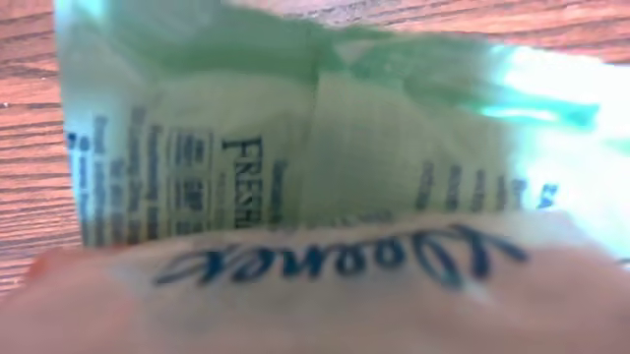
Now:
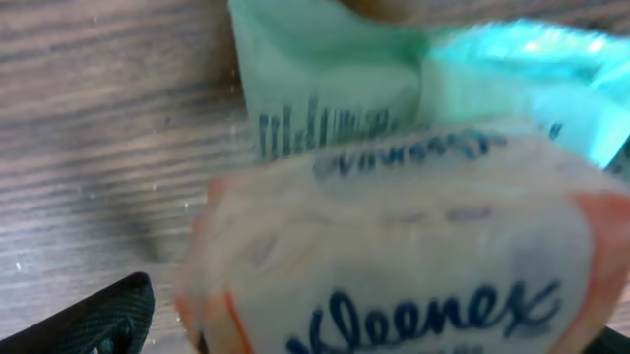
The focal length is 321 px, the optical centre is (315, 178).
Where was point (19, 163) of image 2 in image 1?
out of view
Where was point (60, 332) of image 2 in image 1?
on the gripper
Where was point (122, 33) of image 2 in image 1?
[61, 205]
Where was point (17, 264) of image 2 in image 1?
out of view
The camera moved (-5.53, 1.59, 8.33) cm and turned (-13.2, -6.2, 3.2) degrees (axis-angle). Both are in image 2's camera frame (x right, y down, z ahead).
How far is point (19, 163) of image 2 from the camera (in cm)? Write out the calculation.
Match in image 1: out of view, so can't triangulate
Depth ≈ 8.6 cm
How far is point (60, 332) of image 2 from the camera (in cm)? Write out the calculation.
Match in image 1: it moves with the camera, so can't triangulate
Depth ≈ 6.3 cm
